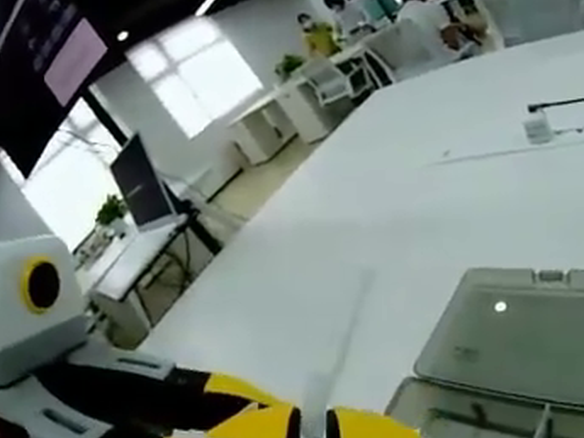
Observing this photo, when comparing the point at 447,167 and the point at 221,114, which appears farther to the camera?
the point at 221,114

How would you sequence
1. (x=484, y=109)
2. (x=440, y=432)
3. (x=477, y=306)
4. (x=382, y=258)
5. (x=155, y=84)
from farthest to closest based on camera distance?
(x=155, y=84), (x=484, y=109), (x=382, y=258), (x=477, y=306), (x=440, y=432)

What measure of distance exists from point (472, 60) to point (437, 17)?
111.1cm

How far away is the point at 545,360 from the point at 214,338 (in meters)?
0.468

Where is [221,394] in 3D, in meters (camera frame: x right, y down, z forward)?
(-0.035, 0.083, 0.154)

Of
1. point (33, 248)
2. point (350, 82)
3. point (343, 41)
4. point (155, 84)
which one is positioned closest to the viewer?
point (33, 248)

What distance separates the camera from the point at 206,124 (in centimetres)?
522.6

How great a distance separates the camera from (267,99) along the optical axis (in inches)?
180.38

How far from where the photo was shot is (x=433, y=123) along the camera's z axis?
0.693 meters

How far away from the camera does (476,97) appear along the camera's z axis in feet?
2.195

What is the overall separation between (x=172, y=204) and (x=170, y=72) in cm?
494.2

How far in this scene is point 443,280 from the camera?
0.346 m

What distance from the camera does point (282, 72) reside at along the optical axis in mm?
4336

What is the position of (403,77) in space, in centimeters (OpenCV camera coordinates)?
(66.4, -87.9, 200.7)

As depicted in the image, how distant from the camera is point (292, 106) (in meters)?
4.017

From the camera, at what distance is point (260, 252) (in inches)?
27.42

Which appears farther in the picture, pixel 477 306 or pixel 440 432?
pixel 477 306

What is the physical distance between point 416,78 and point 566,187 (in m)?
0.855

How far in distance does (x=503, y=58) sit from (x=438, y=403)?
0.926 m

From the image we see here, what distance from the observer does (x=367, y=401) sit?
0.938 feet

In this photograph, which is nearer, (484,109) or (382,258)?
(382,258)

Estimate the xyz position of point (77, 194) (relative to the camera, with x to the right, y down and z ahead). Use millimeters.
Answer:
(-2929, -384, 4274)

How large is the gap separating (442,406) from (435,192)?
33.2 cm
